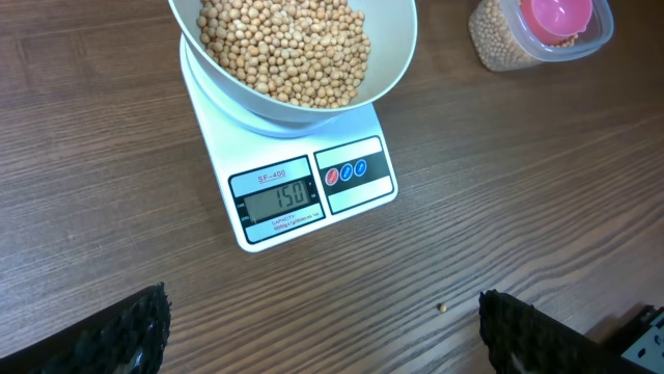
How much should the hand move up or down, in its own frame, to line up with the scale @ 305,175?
1.6 inches down

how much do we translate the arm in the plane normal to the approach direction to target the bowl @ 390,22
1.8 inches to the right and 2.9 inches up

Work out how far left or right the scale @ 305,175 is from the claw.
0.9 inches to the left

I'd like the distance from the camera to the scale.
about 11.0 inches

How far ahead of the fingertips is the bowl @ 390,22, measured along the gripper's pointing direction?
about 8.7 inches

